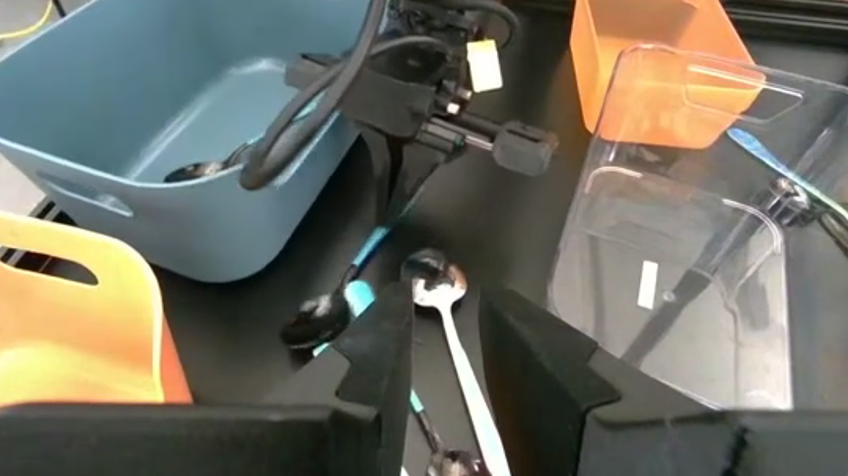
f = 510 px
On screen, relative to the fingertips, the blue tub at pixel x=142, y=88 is higher.
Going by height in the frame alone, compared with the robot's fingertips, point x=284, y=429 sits lower.
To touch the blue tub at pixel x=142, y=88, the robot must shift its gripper 220 millimeters left, 10 millimeters up and 329 millimeters forward.
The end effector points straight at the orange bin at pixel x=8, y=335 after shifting 236 millimeters left and 112 millimeters down.
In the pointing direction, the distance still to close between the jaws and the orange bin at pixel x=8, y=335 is 154 millimeters.
